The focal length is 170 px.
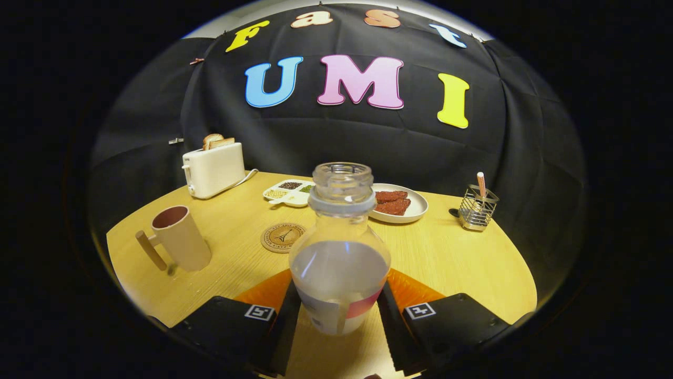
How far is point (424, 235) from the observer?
31.7cm

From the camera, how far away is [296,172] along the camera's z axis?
29.31 inches

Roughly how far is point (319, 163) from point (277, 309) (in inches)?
26.79

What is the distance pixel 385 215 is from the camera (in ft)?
1.166

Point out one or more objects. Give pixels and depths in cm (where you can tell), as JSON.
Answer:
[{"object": "wire holder", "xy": [476, 208]}, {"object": "clear uncapped bottle", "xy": [339, 252]}, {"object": "beige cup", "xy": [180, 237]}, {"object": "round cork coaster", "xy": [282, 237], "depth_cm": 29.2}, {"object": "wooden table", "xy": [452, 258], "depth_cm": 24.4}, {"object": "white toaster", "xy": [213, 169], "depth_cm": 41.1}]

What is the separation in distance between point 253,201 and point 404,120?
623 mm

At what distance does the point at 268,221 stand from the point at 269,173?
38.1 centimetres

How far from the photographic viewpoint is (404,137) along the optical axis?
0.611 metres

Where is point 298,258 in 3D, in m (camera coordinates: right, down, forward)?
(-0.025, 0.042, 0.092)

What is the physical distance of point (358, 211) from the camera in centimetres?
8.1

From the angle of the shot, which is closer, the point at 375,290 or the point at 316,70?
the point at 375,290

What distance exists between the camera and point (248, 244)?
0.268 m

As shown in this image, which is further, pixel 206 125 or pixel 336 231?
pixel 206 125

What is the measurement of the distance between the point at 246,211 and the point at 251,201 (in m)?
0.058

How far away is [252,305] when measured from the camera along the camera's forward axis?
0.219 feet

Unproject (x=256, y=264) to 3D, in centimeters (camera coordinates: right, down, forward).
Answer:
(-12.9, 12.0, 22.3)

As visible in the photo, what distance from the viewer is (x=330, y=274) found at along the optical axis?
83mm

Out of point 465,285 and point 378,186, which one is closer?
point 465,285
